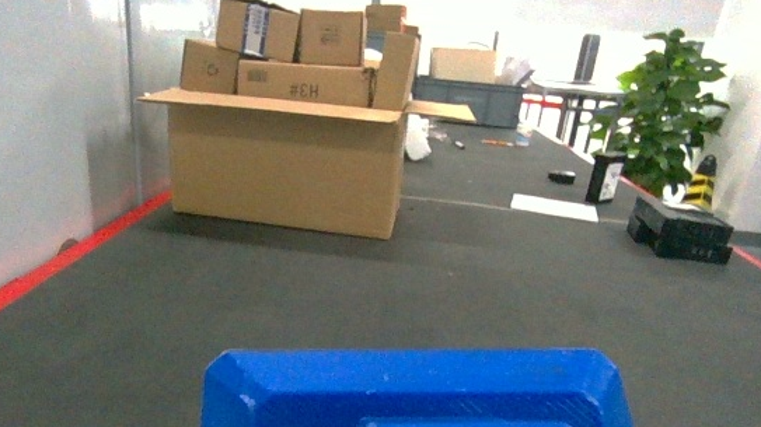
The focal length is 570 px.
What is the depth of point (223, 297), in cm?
85.2
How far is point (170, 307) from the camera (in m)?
0.811
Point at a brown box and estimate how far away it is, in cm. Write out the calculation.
Pixel: (257, 27)
Edge pixels: (218, 22), (297, 34)
Apparent size = √((297 − 218)² + (34 − 22)²) = 80 px
Physical size ≈ 14.9 cm
Depth = focal length × physical size ÷ apparent size = 570 × 14.9 ÷ 80 = 106.2 cm
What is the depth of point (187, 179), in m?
1.154
